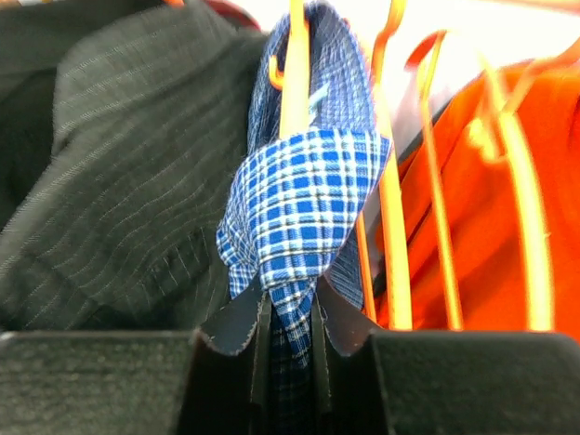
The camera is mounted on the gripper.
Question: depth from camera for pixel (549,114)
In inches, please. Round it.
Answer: ~10 inches

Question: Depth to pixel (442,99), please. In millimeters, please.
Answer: ~401 millimeters

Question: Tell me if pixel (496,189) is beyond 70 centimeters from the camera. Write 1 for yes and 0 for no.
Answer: 0

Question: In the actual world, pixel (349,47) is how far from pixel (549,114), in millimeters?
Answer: ~213 millimeters

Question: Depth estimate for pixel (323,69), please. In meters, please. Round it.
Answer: ~0.14 meters

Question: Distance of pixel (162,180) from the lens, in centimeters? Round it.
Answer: ~22 centimeters

